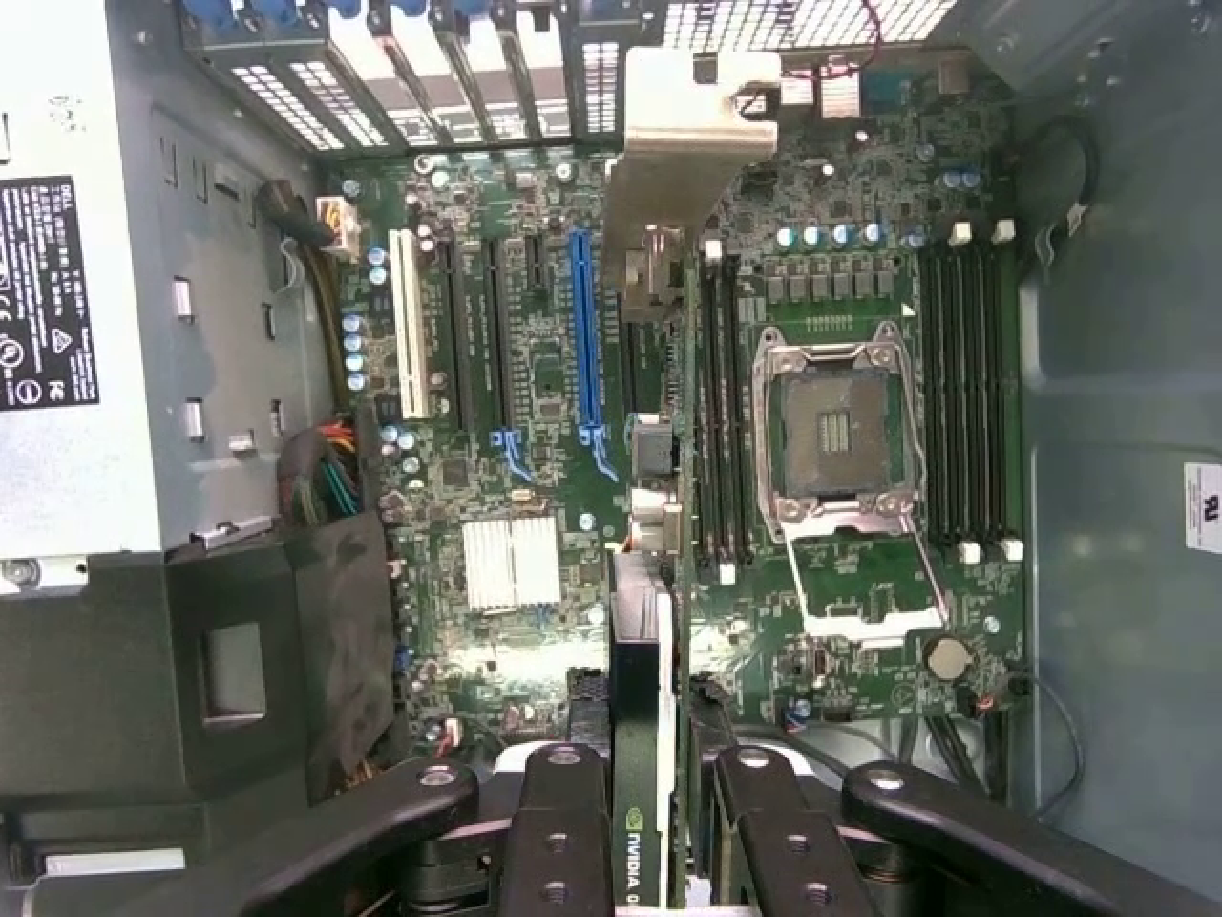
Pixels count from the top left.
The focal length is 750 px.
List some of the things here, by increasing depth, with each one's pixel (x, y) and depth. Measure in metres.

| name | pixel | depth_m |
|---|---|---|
| white PCI slot | [407, 312] | 0.345 |
| black memory slot | [535, 245] | 0.349 |
| blue PCIe slot | [592, 432] | 0.350 |
| black memory slot | [963, 266] | 0.352 |
| black memory slot | [453, 302] | 0.354 |
| black memory slot | [932, 289] | 0.354 |
| black memory slot | [497, 318] | 0.355 |
| green motherboard | [850, 314] | 0.356 |
| black memory slot | [955, 350] | 0.356 |
| black memory slot | [995, 396] | 0.357 |
| black memory slot | [736, 423] | 0.358 |
| silver CPU socket | [837, 436] | 0.359 |
| black memory slot | [988, 522] | 0.359 |
| black memory slot | [713, 490] | 0.359 |
| silver heatsink | [508, 564] | 0.360 |

